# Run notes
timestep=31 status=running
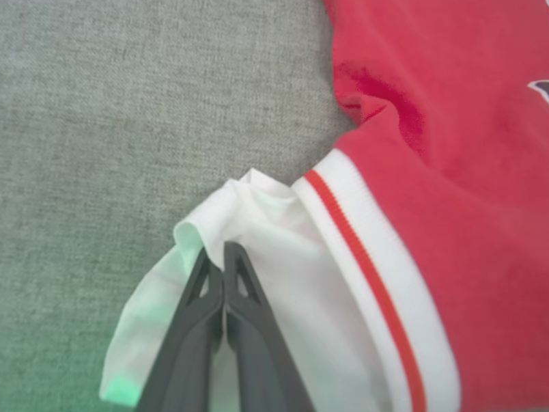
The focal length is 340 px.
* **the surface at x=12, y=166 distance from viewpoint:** 8.6 cm
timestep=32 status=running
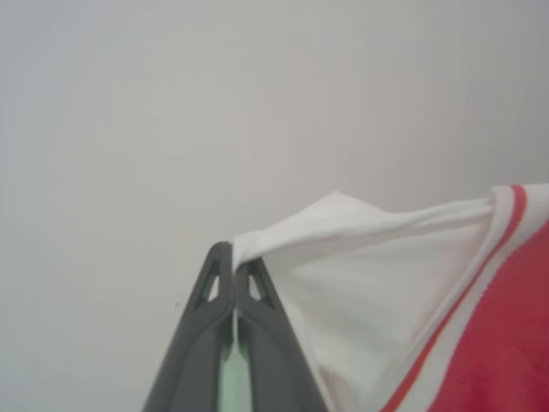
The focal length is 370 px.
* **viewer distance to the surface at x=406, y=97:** 34.7 cm
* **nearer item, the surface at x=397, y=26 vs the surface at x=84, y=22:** the surface at x=84, y=22
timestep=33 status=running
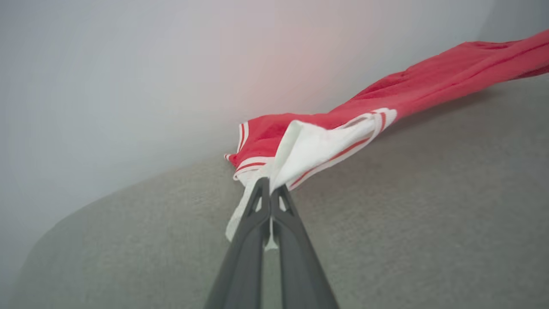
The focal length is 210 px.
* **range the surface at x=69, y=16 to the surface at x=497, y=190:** 47.1 cm
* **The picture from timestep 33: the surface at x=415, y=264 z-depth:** 15.4 cm
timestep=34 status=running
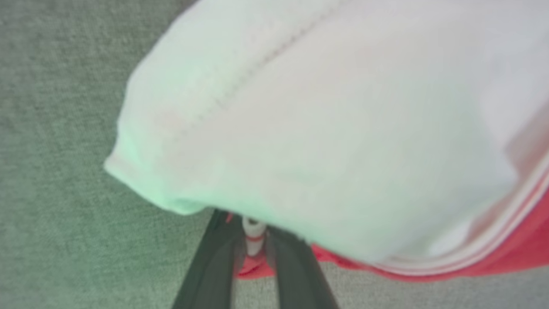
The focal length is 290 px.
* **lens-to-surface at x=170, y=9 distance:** 6.4 cm
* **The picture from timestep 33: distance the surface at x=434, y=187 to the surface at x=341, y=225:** 9.4 cm
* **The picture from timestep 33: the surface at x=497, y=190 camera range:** 17.5 cm
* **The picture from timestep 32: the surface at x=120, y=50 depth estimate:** 28.0 cm
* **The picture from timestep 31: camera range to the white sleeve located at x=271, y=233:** 9.3 cm
